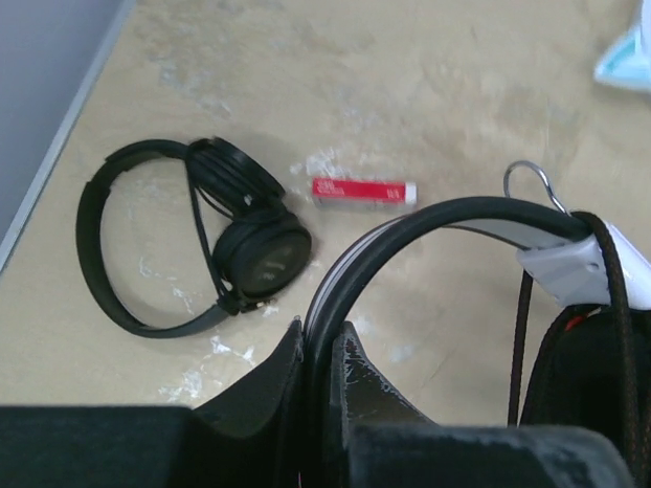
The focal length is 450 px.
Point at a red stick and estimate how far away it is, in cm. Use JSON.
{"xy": [363, 192], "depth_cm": 32.3}
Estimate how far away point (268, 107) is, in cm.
37.2
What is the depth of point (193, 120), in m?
0.373
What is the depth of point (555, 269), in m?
0.165
